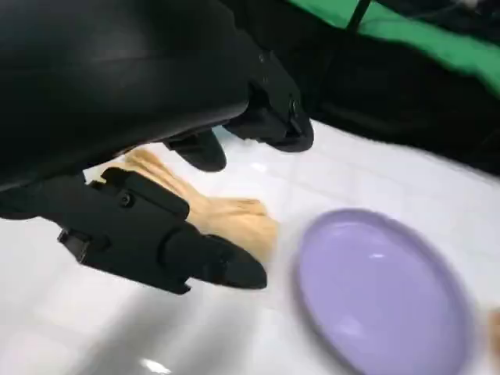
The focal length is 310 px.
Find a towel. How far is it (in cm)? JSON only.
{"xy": [230, 223], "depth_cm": 35.7}
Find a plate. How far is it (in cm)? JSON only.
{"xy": [383, 293], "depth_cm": 34.5}
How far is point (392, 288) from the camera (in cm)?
35.2
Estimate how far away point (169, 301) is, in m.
0.281
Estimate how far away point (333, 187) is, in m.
0.450
